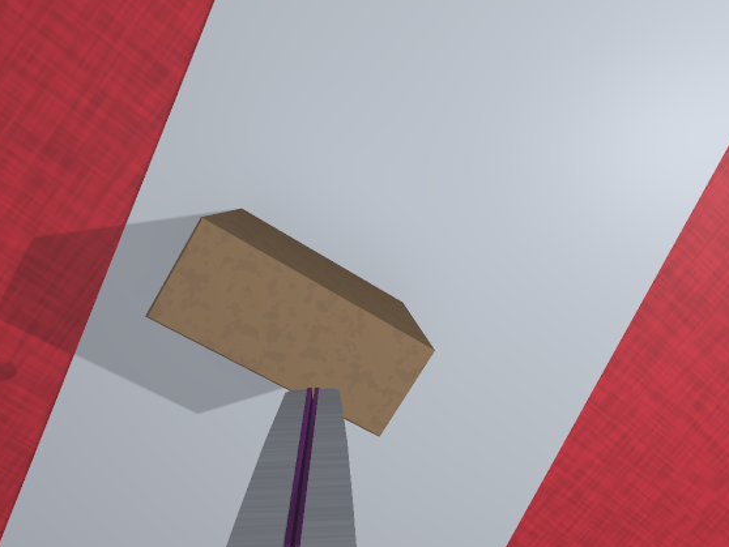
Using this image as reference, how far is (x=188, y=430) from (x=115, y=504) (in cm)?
5.2

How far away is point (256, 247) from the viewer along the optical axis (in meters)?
0.149

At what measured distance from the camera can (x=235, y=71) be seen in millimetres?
203

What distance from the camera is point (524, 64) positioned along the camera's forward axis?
0.211 m

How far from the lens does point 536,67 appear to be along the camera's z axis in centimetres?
21.1

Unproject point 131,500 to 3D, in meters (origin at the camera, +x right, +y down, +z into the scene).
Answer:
(-0.113, 0.111, 0.232)

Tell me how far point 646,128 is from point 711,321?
4.26 inches

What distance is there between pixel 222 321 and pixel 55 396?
0.130 meters

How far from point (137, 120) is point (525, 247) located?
0.599ft

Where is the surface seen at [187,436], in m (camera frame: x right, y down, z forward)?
(-0.085, 0.078, 0.229)

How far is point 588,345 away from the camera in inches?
9.32

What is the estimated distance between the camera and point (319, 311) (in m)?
0.151

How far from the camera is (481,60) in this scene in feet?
0.686

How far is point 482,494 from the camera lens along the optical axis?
0.247 metres
